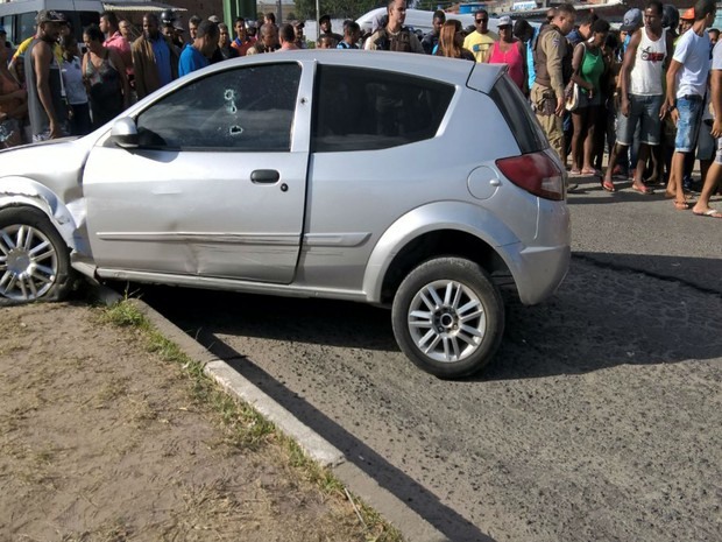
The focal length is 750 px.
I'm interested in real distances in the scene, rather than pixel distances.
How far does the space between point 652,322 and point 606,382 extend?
1.08 meters

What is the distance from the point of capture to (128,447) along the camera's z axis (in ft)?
11.2

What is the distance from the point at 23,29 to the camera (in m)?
17.8

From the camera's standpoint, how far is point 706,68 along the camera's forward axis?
7.96 m

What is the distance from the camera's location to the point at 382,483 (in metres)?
3.39

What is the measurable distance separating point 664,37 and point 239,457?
7.65 meters

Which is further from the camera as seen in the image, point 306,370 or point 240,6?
point 240,6

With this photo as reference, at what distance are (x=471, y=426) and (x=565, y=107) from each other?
21.6ft

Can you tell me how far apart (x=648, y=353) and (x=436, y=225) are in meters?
1.69

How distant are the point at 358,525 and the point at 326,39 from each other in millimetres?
9001

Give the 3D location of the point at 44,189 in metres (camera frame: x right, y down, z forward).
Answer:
(-2.09, -0.54, 4.93)

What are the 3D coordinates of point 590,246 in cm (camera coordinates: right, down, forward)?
(217, -23, 705)

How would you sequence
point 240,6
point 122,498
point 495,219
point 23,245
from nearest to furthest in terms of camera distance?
point 122,498 < point 495,219 < point 23,245 < point 240,6

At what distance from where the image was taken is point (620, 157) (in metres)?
9.48

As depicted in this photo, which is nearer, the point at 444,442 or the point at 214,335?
the point at 444,442

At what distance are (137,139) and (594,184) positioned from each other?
6686mm

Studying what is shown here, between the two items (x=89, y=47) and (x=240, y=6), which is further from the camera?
(x=240, y=6)

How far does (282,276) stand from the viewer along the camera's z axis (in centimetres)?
462

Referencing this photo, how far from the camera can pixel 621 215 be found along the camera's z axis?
8.23 meters

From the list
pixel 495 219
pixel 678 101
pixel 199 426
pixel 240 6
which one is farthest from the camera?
pixel 240 6

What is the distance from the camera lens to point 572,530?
123 inches

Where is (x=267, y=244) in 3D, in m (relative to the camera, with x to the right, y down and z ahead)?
(-0.57, -0.16, 4.55)

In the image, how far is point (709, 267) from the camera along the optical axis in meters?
6.38
